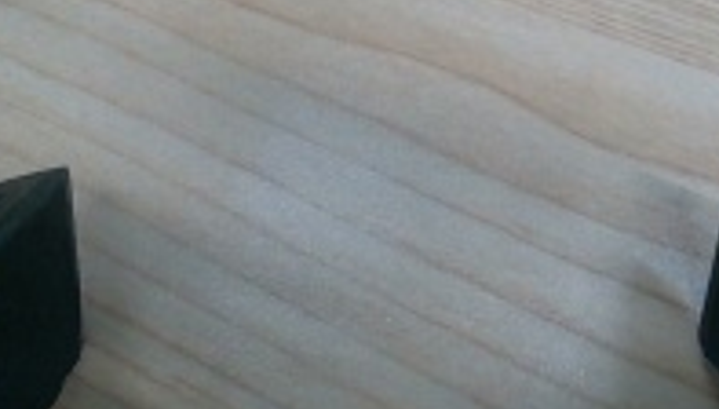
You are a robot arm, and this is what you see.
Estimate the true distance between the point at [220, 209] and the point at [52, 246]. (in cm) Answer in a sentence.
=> Between the point at [220, 209] and the point at [52, 246], the distance is 3.1 cm.
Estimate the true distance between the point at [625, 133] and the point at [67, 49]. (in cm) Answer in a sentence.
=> Between the point at [625, 133] and the point at [67, 49], the distance is 8.5 cm.
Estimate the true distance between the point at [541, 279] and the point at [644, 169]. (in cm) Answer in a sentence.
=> Between the point at [541, 279] and the point at [644, 169], the distance is 2.3 cm.
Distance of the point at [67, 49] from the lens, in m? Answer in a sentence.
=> From the viewpoint of this photo, the point at [67, 49] is 0.119 m away.
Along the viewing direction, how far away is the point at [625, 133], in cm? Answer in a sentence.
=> Looking through the camera, the point at [625, 133] is about 11.7 cm away.
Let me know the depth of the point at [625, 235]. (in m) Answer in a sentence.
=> The distance between the lens and the point at [625, 235] is 0.110 m.
